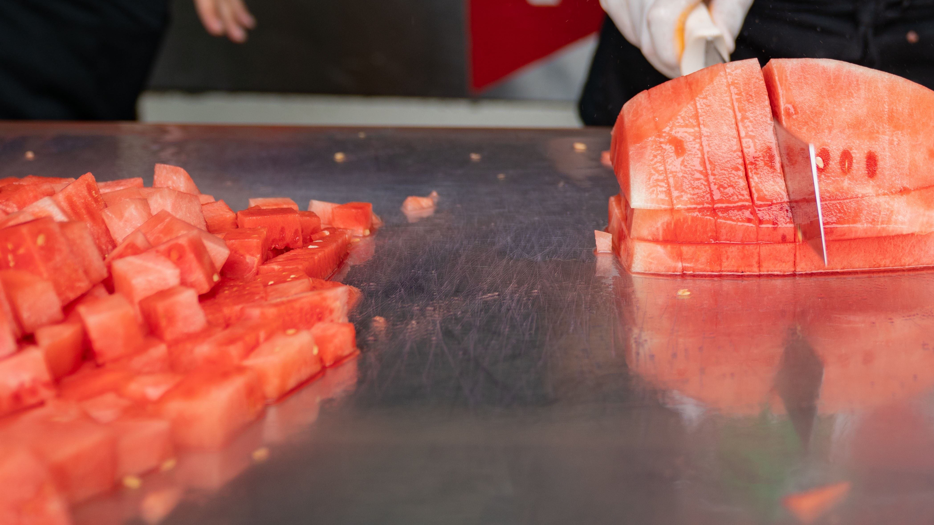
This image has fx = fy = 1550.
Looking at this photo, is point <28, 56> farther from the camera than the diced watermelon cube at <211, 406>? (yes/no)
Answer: yes
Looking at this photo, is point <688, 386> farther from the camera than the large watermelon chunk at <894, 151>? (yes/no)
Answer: no
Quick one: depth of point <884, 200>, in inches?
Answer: The depth is 34.5 in.
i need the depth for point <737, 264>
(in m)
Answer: That's 0.868 m.
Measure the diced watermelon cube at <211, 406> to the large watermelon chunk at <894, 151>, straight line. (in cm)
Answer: Around 40.1 cm, point to point.
